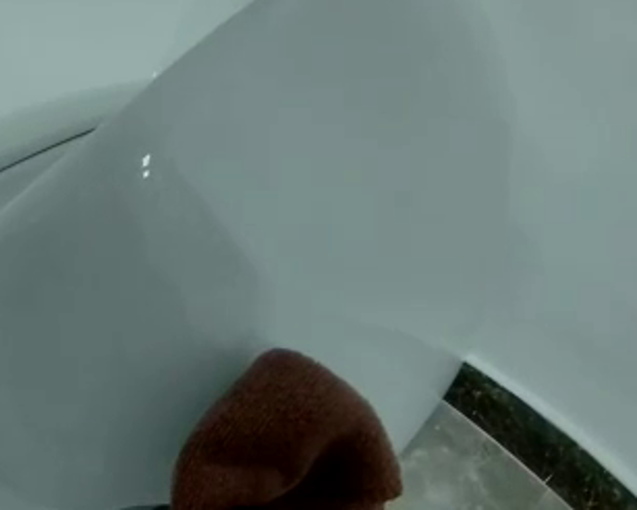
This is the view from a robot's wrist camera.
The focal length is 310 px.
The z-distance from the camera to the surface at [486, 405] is 48.8 centimeters.
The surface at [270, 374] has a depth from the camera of 9.3 centimeters.
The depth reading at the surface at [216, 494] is 7.1 centimeters.
